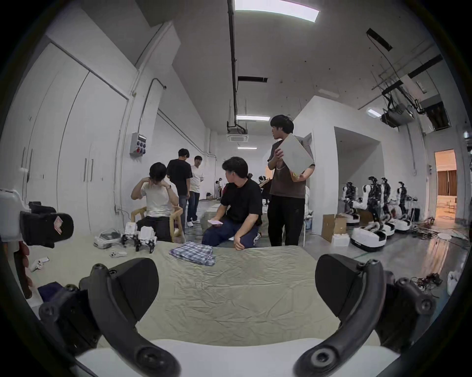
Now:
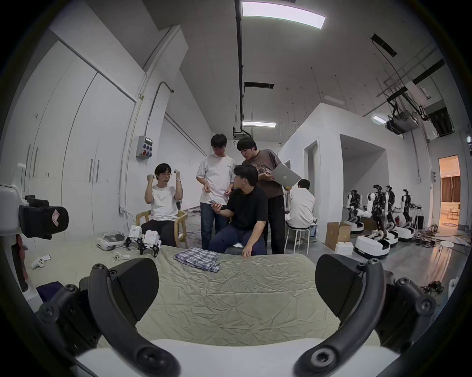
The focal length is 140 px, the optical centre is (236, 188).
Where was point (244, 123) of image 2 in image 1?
[238, 117]
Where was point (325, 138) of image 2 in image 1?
[319, 130]
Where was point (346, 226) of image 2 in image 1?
[342, 218]
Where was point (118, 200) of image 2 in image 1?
[113, 198]
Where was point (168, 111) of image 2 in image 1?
[161, 108]
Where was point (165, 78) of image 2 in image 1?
[158, 75]
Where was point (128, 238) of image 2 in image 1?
[124, 236]
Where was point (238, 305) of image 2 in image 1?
[234, 298]
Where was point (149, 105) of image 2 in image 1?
[142, 102]
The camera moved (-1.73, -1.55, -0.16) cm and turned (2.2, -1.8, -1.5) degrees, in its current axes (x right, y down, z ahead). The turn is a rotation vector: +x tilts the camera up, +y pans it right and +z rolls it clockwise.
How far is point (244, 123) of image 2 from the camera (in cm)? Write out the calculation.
Same point in image 1: (238, 117)
Lens distortion: too large to triangulate
Depth ≈ 475.0 cm
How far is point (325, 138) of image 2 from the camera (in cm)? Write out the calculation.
Same point in image 1: (319, 130)
Lens distortion: too large to triangulate
Depth ≈ 247.8 cm
